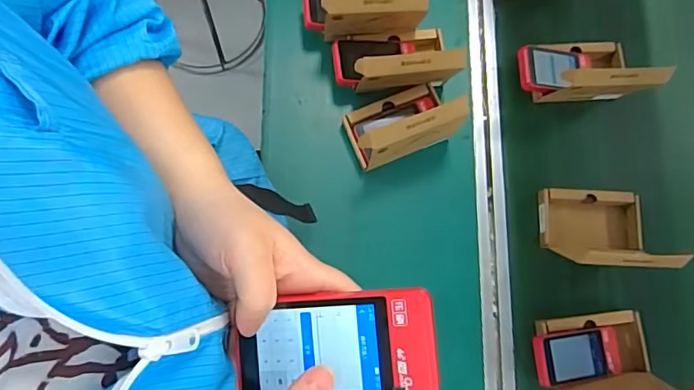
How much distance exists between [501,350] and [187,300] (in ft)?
1.79

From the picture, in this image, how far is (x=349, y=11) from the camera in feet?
2.11

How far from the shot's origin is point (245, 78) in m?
1.49

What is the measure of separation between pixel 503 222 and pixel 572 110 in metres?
0.21

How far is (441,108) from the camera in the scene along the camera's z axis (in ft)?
2.02

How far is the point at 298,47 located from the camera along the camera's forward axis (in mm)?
742

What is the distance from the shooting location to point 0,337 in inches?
8.23

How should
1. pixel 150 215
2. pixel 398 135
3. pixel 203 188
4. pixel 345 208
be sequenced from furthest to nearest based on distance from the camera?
pixel 345 208
pixel 398 135
pixel 203 188
pixel 150 215

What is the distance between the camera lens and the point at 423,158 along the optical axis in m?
0.72

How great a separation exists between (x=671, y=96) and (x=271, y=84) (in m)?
0.67

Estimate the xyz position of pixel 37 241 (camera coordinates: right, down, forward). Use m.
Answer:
(-0.147, 0.022, 0.242)

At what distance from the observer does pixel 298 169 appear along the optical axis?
2.318 feet

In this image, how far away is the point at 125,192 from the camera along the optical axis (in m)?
0.28

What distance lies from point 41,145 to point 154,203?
2.52 inches

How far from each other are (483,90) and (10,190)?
648mm

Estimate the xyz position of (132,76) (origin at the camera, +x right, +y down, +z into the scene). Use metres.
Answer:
(-0.146, -0.081, 0.349)

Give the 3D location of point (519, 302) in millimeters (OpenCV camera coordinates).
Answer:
(238, 149, 711)

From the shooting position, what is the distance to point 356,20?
675 mm

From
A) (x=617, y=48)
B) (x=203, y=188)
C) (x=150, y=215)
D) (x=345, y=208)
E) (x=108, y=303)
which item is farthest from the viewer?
(x=617, y=48)

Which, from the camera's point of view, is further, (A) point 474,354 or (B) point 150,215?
(A) point 474,354

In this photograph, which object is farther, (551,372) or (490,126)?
(490,126)

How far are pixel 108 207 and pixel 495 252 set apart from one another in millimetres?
569

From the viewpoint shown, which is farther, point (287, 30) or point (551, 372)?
point (287, 30)
